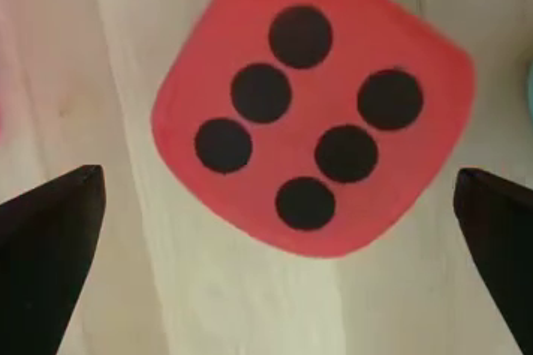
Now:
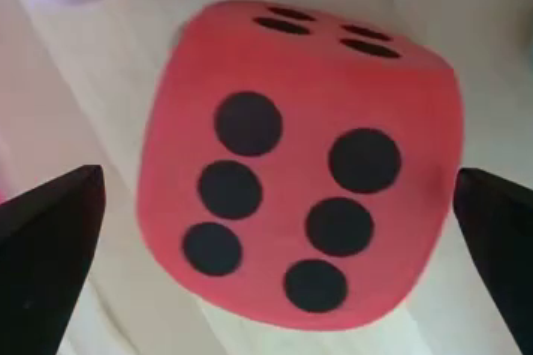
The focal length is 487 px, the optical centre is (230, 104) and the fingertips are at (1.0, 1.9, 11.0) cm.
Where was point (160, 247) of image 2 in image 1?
[172, 132]
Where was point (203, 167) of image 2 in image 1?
[244, 65]
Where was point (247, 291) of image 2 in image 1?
[241, 194]
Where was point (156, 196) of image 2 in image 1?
[187, 83]
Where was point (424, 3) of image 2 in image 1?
[450, 10]
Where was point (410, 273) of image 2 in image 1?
[394, 213]
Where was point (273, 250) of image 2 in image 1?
[279, 161]
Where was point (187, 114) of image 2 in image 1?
[245, 16]
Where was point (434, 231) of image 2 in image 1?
[426, 181]
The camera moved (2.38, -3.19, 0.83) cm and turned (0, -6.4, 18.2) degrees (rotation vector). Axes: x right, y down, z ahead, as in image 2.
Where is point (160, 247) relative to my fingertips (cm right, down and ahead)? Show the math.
Same point in image 1: (172, 132)
Lens distortion: small
Corrected for the turn = (172, 132) rotated by (0, 6.4, -18.2) degrees = (237, 140)
Disparity in y = 140 - 247 = -107 px
Pixels from centre = 140 - 104 = 36 px
Depth = (focal length * move down - pixels from centre * move ahead) / disparity = (487 * (-3.19) - 36 * 0.83) / (-107) = (-1553.53 - 29.88) / (-107) = -1583.41 / (-107) = 14.8 cm
Right of the camera = (x - centre x) * depth / focal length = (160 - 230) * 14.8 / 487 = -2.1 cm
Down from the camera = (y - centre y) * depth / focal length = (247 - 104) * 14.8 / 487 = 4.3 cm
From the fingertips = (right, down, depth) - fingertips = (-2.1, 4.3, 14.8) - (1.0, 1.9, 11.0) = (-3.1, 2.4, 3.8) cm
If I closed now, would that point be between the fingertips? no
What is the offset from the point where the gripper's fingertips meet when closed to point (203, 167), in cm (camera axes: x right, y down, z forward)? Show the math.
Same point in image 1: (244, 65)
Lens distortion: small
Corrected for the turn = (244, 65) rotated by (0, 6.4, -18.2) degrees = (285, 54)
Disparity in y = 54 - 167 = -113 px
Pixels from centre = 54 - 104 = -50 px
Depth = (focal length * move down - pixels from centre * move ahead) / disparity = (487 * (-3.19) - (-50) * 0.83) / (-113) = (-1553.53 - (-41.5)) / (-113) = -1512.03 / (-113) = 13.4 cm
Right of the camera = (x - centre x) * depth / focal length = (203 - 230) * 13.4 / 487 = -0.7 cm
Down from the camera = (y - centre y) * depth / focal length = (167 - 104) * 13.4 / 487 = 1.7 cm
From the fingertips = (right, down, depth) - fingertips = (-0.7, 1.7, 13.4) - (1.0, 1.9, 11.0) = (-1.7, -0.2, 2.4) cm
If I closed now, would that point be between the fingertips? no
